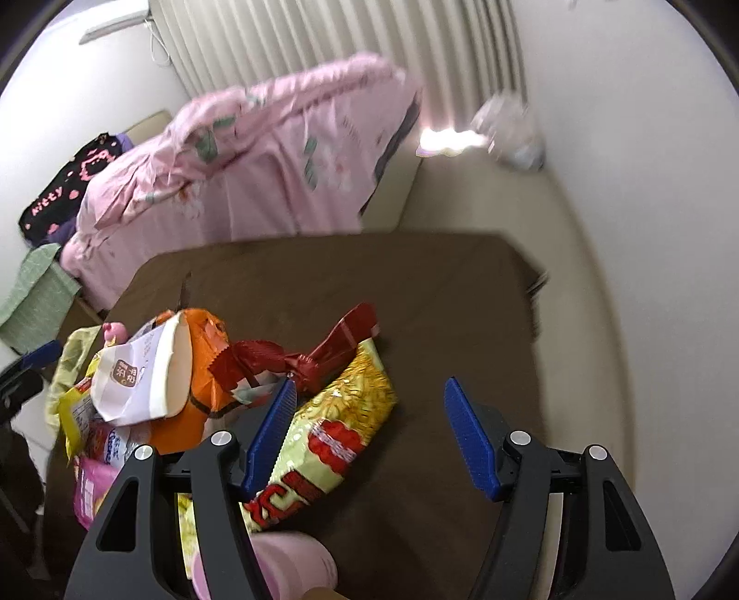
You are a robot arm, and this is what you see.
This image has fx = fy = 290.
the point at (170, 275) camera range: 33.6 cm
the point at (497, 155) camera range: 130.7 cm
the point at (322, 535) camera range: 12.9 cm
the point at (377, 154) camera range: 72.5 cm
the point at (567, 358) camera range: 62.0 cm
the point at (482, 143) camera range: 162.9 cm
